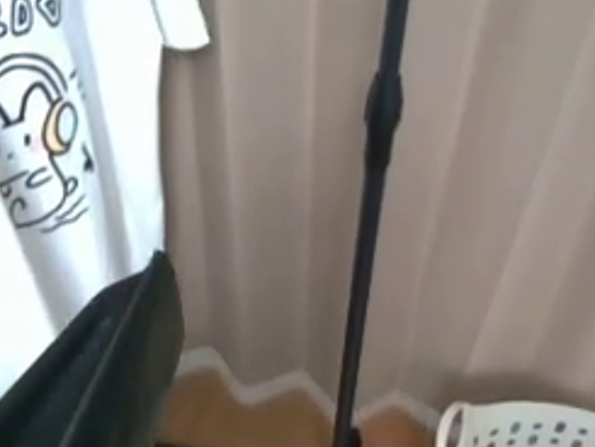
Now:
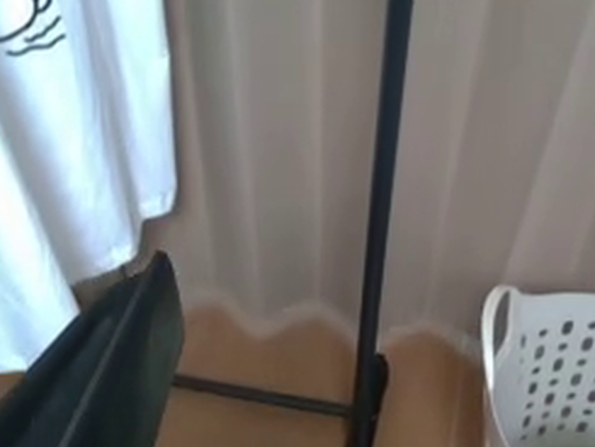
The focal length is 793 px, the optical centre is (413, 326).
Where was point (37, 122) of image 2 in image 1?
[64, 269]
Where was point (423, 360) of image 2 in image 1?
[393, 435]
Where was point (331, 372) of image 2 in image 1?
[310, 444]
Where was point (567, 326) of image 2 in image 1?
[515, 426]
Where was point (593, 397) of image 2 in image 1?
out of view
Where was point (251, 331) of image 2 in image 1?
[240, 398]
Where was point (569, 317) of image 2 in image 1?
[517, 419]
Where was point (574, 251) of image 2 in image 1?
[528, 346]
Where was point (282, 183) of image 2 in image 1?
[271, 282]
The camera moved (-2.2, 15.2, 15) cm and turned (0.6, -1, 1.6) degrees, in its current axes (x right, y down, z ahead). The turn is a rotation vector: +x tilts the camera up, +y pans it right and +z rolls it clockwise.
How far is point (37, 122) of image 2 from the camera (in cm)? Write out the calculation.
In image 1: (64, 269)
Lens distortion: small
With the camera's turn undone = (64, 269) rotated by (-0.6, 1, -1.6) degrees = (79, 287)
Disparity in y = 287 - 122 = 165 px
Pixels from centre = 287 - 326 = -39 px
Depth = (focal length · move down - pixels from centre · move ahead) / disparity = (793 · 15.2 - (-39) · 15) / 165 = (12053.6 - (-585)) / 165 = 12638.6 / 165 = 76.6 cm
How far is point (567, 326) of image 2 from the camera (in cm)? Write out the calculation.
In image 1: (515, 426)
Lens distortion: small
With the camera's turn undone = (515, 426) rotated by (-0.6, 1, -1.6) degrees = (532, 432)
Disparity in y = 432 - 326 = 106 px
Pixels from centre = 432 - 326 = 106 px
Depth = (focal length · move down - pixels from centre · move ahead) / disparity = (793 · 15.2 - 106 · 15) / 106 = (12053.6 - 1590) / 106 = 10463.6 / 106 = 98.7 cm
